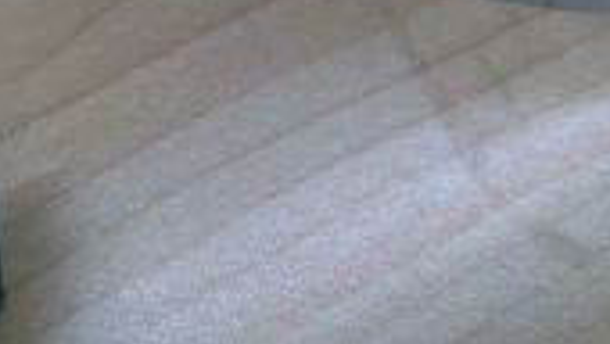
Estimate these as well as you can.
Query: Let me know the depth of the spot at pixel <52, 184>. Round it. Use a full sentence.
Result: In camera coordinates, the spot at pixel <52, 184> has a depth of 11 cm.
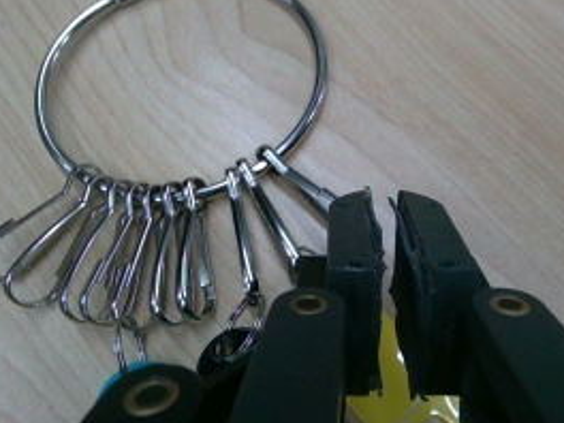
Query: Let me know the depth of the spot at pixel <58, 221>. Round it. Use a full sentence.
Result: In camera coordinates, the spot at pixel <58, 221> has a depth of 13 cm.
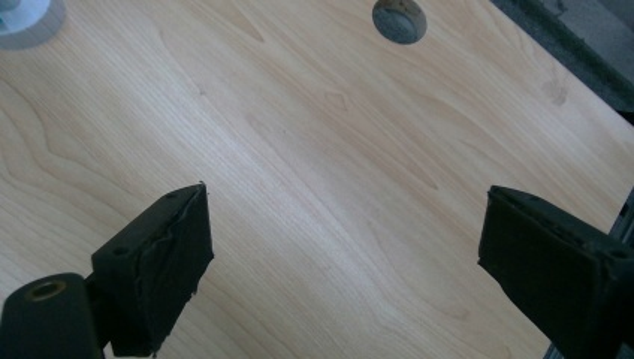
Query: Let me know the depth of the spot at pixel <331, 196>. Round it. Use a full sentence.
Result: In camera coordinates, the spot at pixel <331, 196> has a depth of 23 cm.
